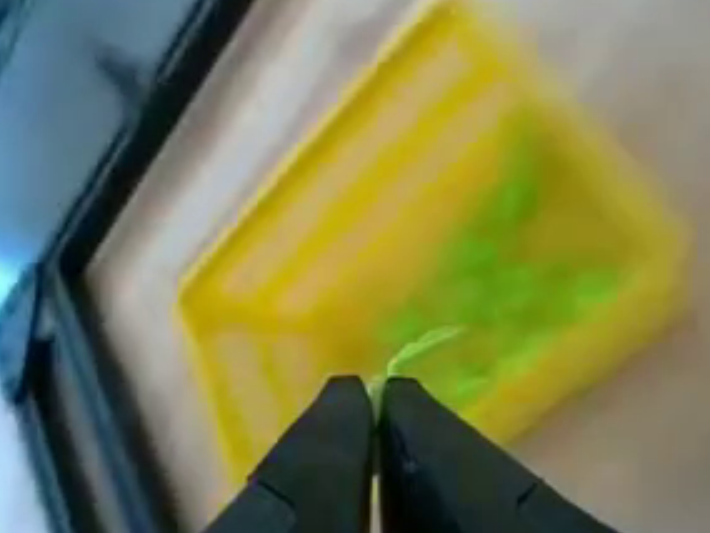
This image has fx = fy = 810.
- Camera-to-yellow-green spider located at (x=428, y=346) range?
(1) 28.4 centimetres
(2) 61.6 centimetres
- (1)
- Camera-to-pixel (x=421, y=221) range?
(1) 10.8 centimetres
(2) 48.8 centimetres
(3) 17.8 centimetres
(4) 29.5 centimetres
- (4)
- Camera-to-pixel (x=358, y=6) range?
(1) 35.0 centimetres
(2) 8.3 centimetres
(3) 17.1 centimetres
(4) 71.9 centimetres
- (1)
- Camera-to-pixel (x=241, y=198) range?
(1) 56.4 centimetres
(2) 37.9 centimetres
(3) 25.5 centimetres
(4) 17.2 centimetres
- (2)
